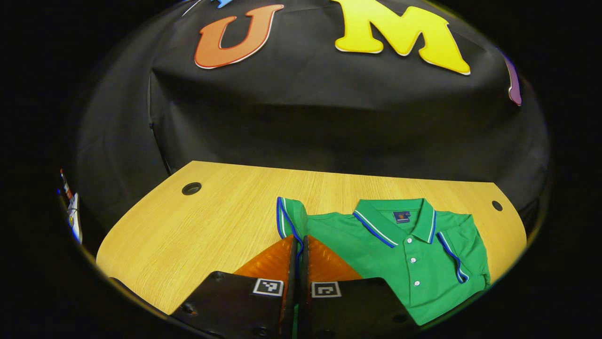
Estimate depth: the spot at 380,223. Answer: 19.0 centimeters
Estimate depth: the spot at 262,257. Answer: 8.4 centimeters
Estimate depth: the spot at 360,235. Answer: 18.2 centimeters
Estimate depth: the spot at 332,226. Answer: 20.4 centimeters
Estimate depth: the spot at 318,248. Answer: 10.1 centimeters
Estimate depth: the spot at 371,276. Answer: 11.7 centimeters
